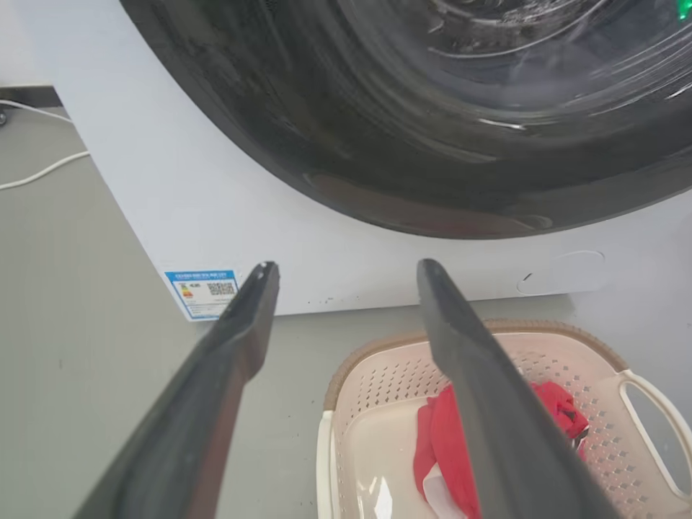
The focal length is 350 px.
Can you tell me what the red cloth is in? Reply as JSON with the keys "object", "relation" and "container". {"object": "red cloth", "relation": "in", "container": "basket"}
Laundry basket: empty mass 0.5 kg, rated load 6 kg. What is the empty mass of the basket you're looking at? 0.5 kg
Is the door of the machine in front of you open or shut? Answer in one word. Shut
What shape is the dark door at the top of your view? The dark door is round.
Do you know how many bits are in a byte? Eight bits
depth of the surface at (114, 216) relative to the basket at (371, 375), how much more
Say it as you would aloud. Twenty-seven centimetres.
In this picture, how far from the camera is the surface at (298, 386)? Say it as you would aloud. Forty-seven centimetres.
